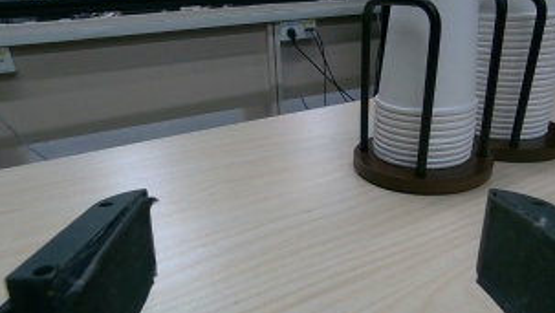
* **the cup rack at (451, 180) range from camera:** 10.7 in.
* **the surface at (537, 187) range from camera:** 10.9 in.
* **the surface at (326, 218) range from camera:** 10.1 in.
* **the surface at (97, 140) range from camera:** 59.0 in.
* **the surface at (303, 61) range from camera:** 68.1 in.
